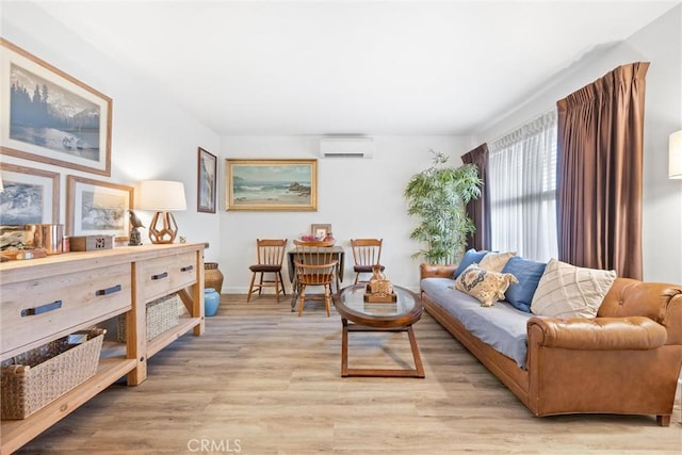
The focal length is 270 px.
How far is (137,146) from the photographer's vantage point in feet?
8.52

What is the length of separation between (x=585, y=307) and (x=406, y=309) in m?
1.15

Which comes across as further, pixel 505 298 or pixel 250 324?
pixel 250 324

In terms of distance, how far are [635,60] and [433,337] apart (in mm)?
2682

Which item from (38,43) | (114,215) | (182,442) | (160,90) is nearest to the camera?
(182,442)

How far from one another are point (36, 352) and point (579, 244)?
380 centimetres

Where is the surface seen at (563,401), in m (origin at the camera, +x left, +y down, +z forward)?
(-1.21, 0.95, 1.49)

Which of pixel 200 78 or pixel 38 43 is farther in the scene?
pixel 200 78

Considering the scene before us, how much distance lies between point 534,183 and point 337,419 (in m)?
2.95

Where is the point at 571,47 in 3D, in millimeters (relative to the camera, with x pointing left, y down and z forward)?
(-1801, -1406, 2139)

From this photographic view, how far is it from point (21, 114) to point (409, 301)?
294 cm

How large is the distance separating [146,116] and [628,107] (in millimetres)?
4020

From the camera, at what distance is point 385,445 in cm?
137

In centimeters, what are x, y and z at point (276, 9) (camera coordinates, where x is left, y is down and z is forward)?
(41, -140, 176)

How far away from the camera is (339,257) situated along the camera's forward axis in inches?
149

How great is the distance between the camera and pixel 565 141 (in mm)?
2391

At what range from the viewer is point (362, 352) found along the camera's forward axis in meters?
2.36

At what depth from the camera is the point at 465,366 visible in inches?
84.0

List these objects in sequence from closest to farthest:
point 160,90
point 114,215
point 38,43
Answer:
point 38,43
point 114,215
point 160,90

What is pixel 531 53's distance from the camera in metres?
2.22

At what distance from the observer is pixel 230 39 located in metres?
2.04

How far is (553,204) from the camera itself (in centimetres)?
273

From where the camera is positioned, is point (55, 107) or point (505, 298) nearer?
point (55, 107)
